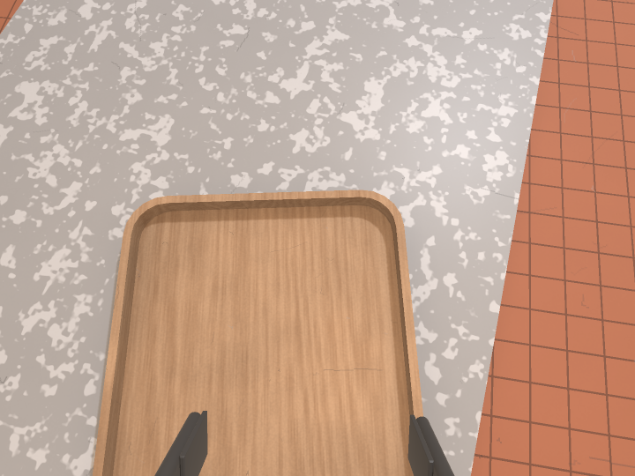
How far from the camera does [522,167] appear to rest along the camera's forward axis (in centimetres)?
19.5

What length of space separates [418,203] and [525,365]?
3.02 inches

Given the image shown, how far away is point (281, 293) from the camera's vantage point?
0.572 feet

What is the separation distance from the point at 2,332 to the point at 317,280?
0.415 ft

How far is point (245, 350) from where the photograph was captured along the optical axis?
16.7cm

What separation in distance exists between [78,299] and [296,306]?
8.9cm

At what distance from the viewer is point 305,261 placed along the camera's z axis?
17.9cm

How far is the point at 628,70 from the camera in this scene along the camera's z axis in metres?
0.215

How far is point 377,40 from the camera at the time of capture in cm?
22.0

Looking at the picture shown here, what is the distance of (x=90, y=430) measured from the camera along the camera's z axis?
6.35 inches

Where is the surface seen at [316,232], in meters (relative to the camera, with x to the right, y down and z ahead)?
(-0.001, -0.002, 0.183)

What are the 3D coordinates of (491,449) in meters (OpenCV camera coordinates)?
(0.063, 0.077, 0.160)

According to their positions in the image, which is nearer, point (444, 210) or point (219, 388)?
point (219, 388)

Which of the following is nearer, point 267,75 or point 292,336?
point 292,336

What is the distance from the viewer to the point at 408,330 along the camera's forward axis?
16.1 cm

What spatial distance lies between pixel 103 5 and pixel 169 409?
20.5cm

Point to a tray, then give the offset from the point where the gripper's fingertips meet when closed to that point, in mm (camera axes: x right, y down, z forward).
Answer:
(263, 336), offset (-18, -20, 40)
